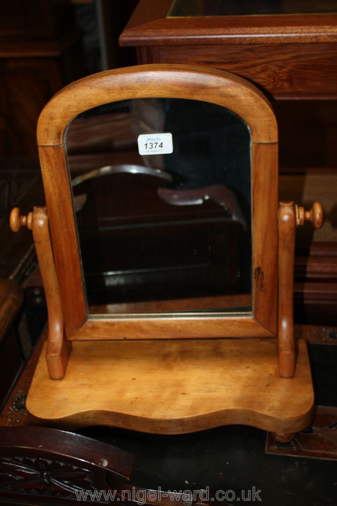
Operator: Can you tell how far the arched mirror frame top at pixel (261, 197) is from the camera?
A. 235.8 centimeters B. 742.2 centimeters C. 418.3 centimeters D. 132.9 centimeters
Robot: D
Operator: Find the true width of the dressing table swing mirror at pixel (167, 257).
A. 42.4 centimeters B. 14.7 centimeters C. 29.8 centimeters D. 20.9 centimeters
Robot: A
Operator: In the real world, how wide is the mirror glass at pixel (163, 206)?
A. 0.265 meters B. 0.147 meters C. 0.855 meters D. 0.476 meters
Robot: A
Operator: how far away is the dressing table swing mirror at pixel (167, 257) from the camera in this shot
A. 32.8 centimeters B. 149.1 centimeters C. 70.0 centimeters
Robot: B
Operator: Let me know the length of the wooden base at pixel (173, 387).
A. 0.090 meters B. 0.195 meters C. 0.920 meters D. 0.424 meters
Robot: D
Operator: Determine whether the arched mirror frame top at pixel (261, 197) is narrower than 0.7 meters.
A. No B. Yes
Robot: B
